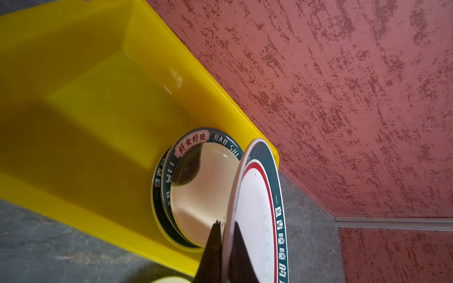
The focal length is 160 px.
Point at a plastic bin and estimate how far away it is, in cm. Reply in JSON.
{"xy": [85, 98], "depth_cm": 22.1}
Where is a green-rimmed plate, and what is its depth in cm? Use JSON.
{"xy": [255, 208], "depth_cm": 16.7}
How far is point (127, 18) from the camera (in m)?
0.23
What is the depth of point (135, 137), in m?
0.25
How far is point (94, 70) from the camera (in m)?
0.24
